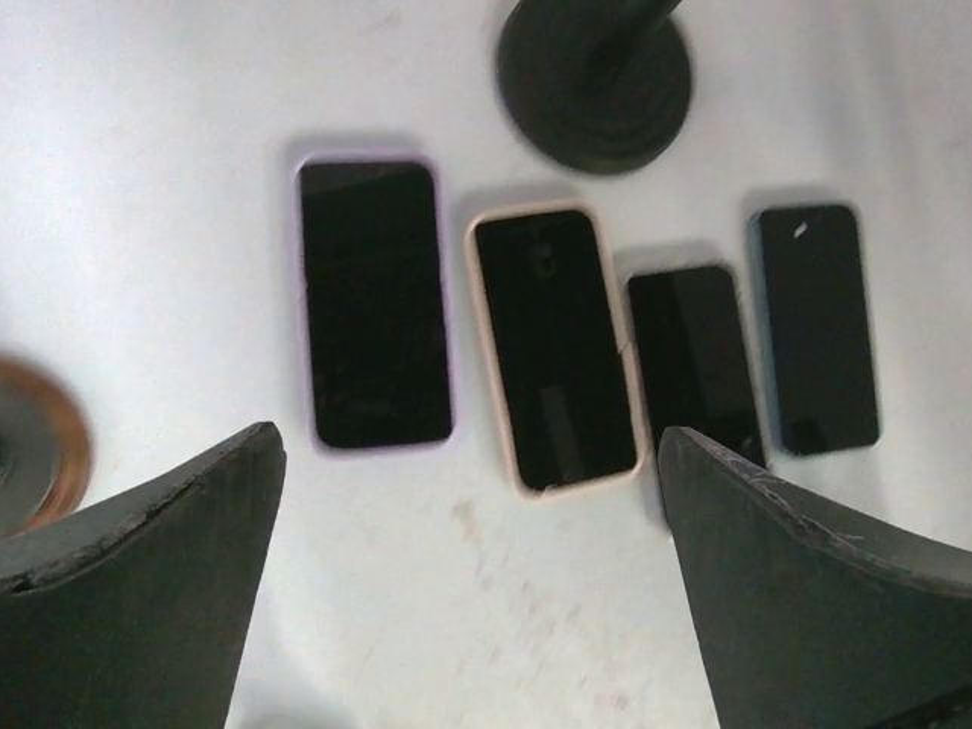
Does reaching the phone stand at (591, 56) mean moving the hand left or right?
Options: right | left

right

Tell me the along-axis distance from the gripper's tips to the phone stand at (591, 56).
Options: 26.8 centimetres | 13.6 centimetres

26.8 centimetres

